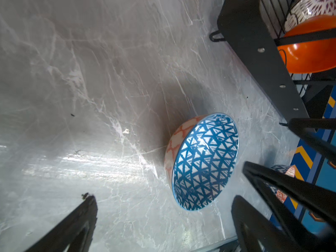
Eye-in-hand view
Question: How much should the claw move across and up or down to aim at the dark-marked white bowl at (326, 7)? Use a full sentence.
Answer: To center the dark-marked white bowl at (326, 7) on the tool axis, the gripper moves 11in right and 6in up.

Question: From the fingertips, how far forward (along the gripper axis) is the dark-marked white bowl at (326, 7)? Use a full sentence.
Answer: Looking down the gripper's axis, the fingertips are behind the dark-marked white bowl at (326, 7) by 10in.

